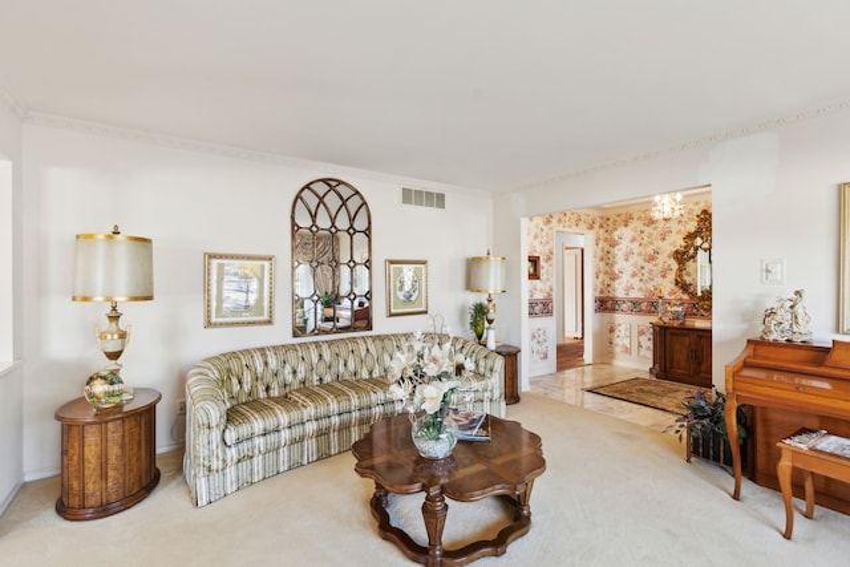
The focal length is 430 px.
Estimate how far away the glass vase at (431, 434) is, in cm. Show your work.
Endpoints: (440, 409), (440, 459)
Real size ≈ 27.2 cm
Apparent size = 459 - 409 = 50 px
Distance = focal length * real size / apparent size = 430 * 27.2 / 50 = 233.9 cm
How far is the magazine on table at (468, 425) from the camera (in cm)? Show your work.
Endpoints: (447, 426), (490, 426)
Real size ≈ 27.9 cm
Apparent size = 490 - 447 = 43 px
Distance = focal length * real size / apparent size = 430 * 27.9 / 43 = 279.0 cm
